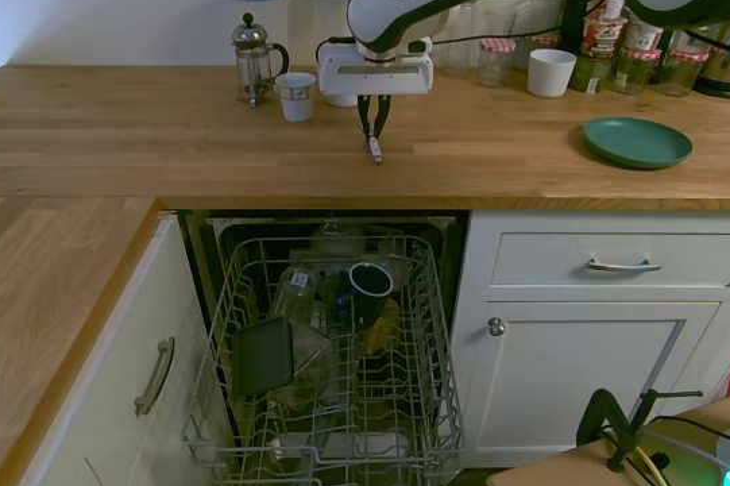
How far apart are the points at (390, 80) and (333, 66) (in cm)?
10.2
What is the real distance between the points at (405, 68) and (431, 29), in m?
0.152
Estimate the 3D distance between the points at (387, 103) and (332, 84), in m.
0.109
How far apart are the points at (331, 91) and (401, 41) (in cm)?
21.5
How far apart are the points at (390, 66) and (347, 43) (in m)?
0.083
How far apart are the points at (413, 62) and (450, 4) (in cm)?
26.7
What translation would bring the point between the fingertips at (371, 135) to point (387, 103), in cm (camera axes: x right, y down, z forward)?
2.7, -4.7, -5.5
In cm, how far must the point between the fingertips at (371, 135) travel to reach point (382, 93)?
9.3
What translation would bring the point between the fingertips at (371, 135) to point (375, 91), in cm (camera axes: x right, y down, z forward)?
0.4, -6.1, -8.1
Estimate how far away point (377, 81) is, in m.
0.931
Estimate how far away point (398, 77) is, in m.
0.930
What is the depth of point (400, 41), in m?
0.745
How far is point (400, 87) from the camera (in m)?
0.942
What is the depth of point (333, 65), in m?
0.904
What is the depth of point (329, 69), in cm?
90.8
